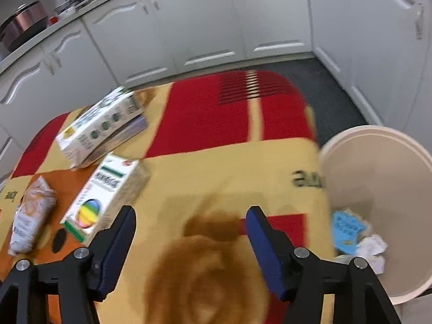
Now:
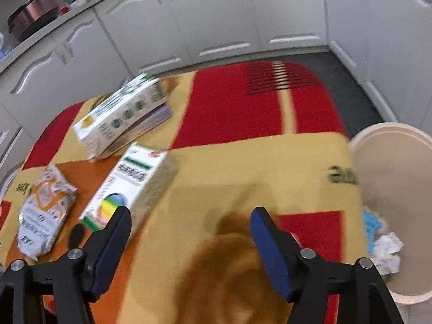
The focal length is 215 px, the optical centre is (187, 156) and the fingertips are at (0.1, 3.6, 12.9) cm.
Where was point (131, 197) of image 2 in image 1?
[105, 203]
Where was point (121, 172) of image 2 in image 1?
[98, 179]
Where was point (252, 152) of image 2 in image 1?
[219, 159]
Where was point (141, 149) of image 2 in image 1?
[116, 158]
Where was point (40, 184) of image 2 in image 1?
[28, 192]
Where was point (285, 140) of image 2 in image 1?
[251, 147]
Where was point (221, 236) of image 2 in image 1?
[187, 238]
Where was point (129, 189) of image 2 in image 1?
[104, 195]
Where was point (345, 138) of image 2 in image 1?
[313, 143]
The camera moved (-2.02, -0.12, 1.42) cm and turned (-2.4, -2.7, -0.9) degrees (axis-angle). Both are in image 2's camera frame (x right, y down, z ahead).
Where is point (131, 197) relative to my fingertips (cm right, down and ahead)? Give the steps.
Match in image 1: (105, 203)
Lens distortion: too large to triangulate
Estimated depth ≈ 18.2 cm
Right of the camera ≈ -4.9 cm
Down from the camera ≈ 3.6 cm
From the fingertips = (right, down, depth) - fingertips = (-4.9, 3.6, 18.2) - (0.1, 3.6, 12.9) = (-5.0, 0.0, 5.3) cm
Between the fingers? no
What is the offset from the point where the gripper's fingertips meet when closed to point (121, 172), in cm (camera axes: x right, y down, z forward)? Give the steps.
Match in image 1: (98, 179)
Lens distortion: too large to triangulate
Estimated depth ≈ 20.6 cm
Right of the camera ≈ -6.5 cm
Down from the camera ≈ 1.6 cm
From the fingertips = (right, down, depth) - fingertips = (-6.5, 1.6, 20.6) - (0.1, 3.6, 12.9) = (-6.6, -2.0, 7.7) cm
Between the fingers? no
